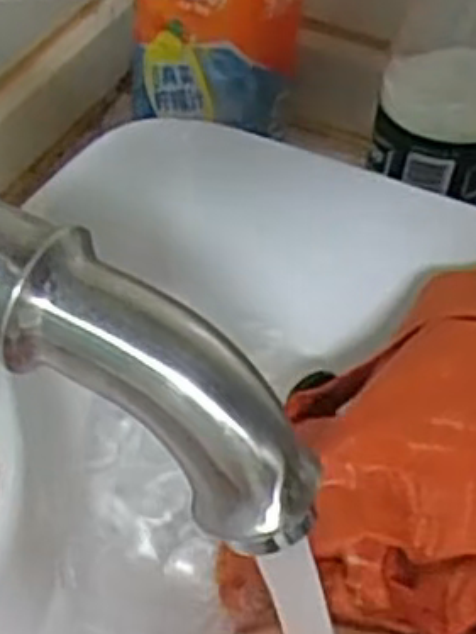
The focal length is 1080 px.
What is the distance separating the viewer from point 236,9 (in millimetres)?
584

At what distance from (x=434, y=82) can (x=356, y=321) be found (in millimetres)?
123

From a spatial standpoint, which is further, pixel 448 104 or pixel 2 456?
pixel 448 104

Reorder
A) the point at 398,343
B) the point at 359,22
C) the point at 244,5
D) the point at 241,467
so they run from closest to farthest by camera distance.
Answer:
the point at 241,467
the point at 398,343
the point at 244,5
the point at 359,22

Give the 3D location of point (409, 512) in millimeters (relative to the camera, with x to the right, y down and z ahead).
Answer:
(58, 67, 374)

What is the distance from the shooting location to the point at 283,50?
24.26 inches

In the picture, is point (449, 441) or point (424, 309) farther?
point (424, 309)

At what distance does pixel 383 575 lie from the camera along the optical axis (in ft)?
1.261

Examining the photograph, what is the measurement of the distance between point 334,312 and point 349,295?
0.036ft

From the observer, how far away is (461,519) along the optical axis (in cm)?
37.2

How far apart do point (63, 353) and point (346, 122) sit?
500 millimetres

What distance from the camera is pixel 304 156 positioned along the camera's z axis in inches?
18.60

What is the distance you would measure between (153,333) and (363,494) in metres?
0.165

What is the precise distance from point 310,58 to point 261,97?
0.236 ft

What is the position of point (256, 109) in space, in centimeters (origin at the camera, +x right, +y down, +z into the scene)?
(1.0, -12.0, 63.9)

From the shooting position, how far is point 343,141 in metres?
0.711

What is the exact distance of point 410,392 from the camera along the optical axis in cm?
37.8

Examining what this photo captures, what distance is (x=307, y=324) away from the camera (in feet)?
1.629

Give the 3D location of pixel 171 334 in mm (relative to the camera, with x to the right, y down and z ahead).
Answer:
(-14, 4, 234)

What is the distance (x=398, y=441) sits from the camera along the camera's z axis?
0.373m

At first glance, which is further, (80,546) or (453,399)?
(80,546)

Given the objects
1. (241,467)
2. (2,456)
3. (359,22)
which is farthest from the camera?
(359,22)

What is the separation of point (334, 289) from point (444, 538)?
14.5 centimetres
